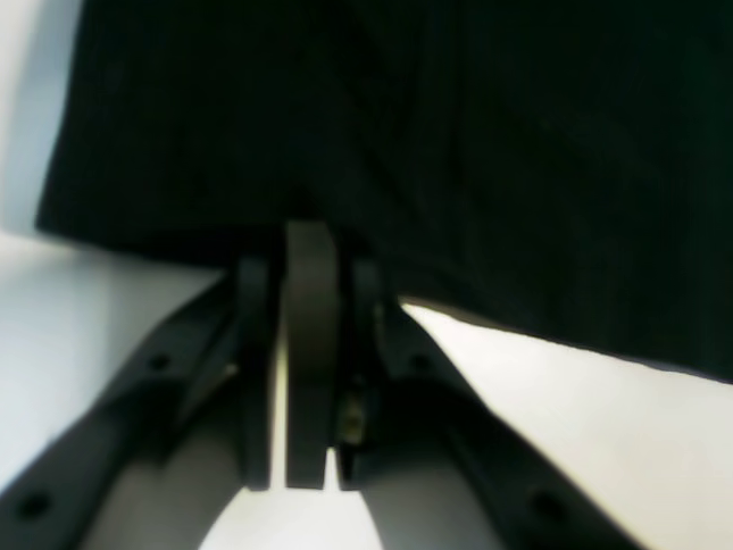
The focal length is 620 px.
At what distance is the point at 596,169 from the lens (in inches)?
6.45

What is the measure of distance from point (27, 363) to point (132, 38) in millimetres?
58

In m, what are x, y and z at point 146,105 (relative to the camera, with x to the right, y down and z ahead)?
(-0.039, -0.030, 0.106)

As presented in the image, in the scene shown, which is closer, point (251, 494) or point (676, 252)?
point (251, 494)

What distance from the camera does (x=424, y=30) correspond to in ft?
0.449

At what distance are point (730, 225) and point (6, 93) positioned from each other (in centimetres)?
19.0

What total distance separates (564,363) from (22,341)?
0.402ft

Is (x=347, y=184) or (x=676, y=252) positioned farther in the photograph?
(x=676, y=252)

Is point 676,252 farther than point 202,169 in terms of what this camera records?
Yes

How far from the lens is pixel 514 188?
0.489 feet

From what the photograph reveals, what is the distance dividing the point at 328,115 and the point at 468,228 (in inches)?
1.60

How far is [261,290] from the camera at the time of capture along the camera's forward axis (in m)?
0.091

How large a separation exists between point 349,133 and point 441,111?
2.4 centimetres

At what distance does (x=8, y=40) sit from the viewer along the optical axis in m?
0.096

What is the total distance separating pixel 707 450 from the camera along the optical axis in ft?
0.608

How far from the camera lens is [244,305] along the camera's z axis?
90 millimetres

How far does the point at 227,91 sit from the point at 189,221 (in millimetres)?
25

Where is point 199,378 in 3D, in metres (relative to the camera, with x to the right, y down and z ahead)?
(-0.022, 0.014, 0.080)

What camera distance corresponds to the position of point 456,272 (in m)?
0.139

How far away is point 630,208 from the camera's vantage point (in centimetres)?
17.0

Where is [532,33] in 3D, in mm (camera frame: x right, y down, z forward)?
(39, -57, 154)
